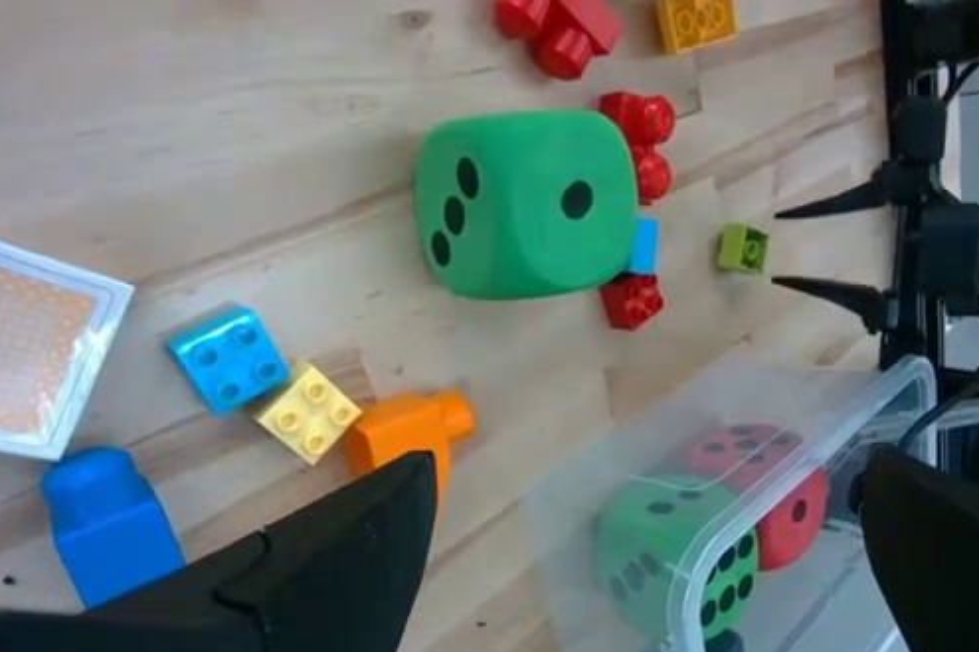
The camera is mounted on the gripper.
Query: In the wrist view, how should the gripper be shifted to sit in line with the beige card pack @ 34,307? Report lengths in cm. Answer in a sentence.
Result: Aligning the claw with the beige card pack @ 34,307 in the tool frame takes 19.3 cm left and 0.1 cm up.
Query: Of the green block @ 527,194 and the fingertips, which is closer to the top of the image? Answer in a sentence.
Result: The green block @ 527,194 is closer to the top edge than the fingertips.
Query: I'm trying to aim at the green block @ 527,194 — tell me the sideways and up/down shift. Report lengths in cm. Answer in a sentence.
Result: For a straight-on approach to the green block @ 527,194, shift the end effector 3.5 cm left and 3.0 cm up.
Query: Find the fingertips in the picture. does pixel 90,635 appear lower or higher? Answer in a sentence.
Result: Pixel 90,635 is lower in the picture.
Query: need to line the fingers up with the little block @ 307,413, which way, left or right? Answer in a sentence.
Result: To line up with the little block @ 307,413, the gripper must shift left.
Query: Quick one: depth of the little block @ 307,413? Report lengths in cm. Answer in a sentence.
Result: The camera is separated from the little block @ 307,413 by 27.3 cm.
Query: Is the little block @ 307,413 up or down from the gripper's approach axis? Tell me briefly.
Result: Move down.
